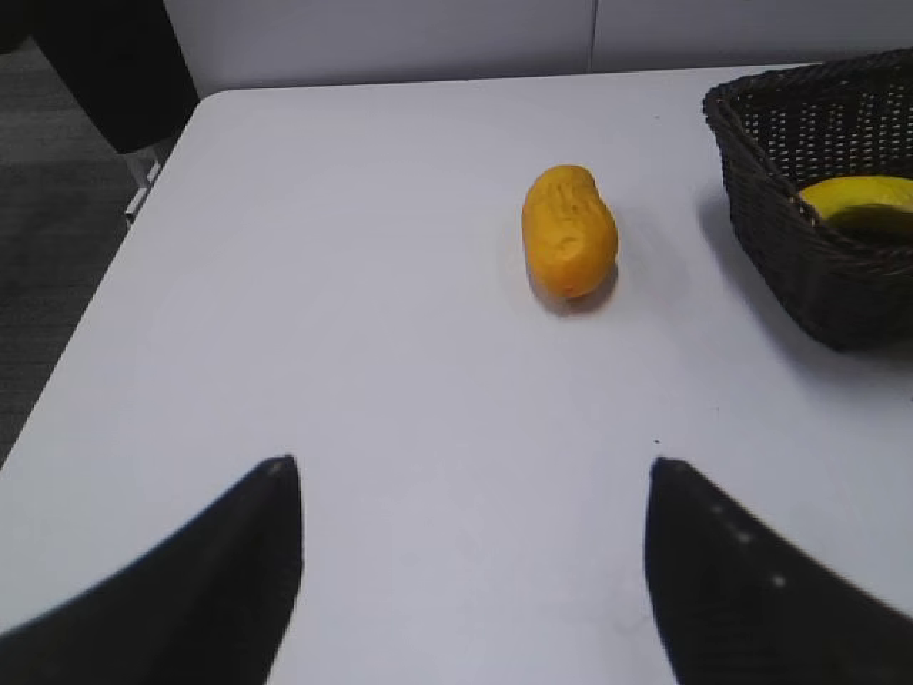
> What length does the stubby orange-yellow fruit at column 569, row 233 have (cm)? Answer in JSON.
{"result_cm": 10.2}
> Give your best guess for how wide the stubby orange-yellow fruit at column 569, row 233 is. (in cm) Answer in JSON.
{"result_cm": 6.3}
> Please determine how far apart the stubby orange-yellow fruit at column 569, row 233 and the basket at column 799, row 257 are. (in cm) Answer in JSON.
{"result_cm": 13.3}
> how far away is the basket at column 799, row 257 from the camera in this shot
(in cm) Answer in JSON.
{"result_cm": 39.6}
